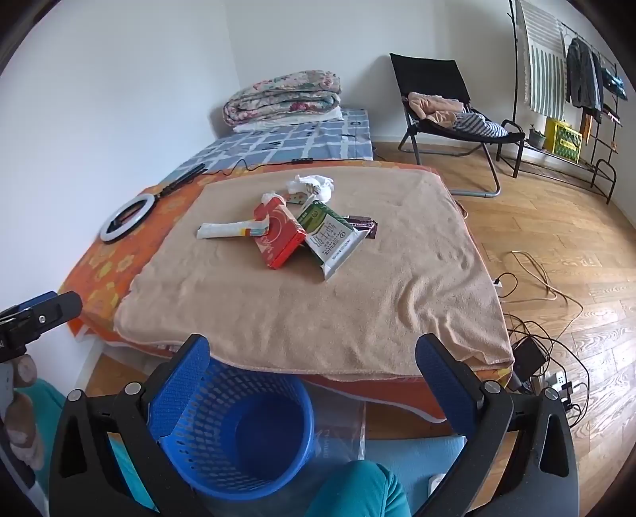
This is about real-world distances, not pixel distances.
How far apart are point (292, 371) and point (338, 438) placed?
0.30 m

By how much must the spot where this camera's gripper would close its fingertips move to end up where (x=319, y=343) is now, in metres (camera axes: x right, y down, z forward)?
(0.006, 0.059, 0.159)

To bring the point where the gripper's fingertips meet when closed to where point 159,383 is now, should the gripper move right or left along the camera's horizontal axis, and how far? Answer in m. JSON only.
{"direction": "left", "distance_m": 0.057}

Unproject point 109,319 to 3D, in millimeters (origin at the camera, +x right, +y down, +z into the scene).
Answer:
(-410, 111, 357)

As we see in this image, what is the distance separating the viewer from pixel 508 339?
9.48 inches

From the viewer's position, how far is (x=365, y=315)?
0.31 meters

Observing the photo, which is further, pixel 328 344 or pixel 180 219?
pixel 180 219

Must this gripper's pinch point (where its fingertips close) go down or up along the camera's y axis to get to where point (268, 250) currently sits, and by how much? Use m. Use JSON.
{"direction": "up", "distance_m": 0.058}

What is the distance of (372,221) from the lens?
42.8 cm

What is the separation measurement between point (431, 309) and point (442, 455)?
361 mm

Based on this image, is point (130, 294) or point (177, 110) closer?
point (130, 294)

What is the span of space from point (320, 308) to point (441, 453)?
428 millimetres

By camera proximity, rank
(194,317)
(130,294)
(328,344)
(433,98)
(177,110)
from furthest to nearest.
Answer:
(433,98)
(177,110)
(130,294)
(194,317)
(328,344)

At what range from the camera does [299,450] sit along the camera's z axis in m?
0.23

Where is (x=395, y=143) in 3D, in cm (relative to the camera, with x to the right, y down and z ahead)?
(63.4, -93.6, 165.2)

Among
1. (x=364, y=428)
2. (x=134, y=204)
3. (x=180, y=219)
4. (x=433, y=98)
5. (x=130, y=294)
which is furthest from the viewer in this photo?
(x=433, y=98)

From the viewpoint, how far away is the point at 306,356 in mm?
278

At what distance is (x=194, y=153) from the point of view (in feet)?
3.91

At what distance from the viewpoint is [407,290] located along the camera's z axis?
0.32 metres

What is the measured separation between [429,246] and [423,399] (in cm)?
25.4

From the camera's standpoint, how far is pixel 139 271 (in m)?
0.45

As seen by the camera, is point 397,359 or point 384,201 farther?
point 384,201

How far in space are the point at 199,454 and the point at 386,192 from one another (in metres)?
0.65

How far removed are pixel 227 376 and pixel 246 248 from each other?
0.24 meters

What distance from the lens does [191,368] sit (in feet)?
0.29

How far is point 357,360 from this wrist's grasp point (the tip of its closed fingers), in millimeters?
165

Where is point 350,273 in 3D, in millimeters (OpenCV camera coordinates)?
(55, 13, 358)
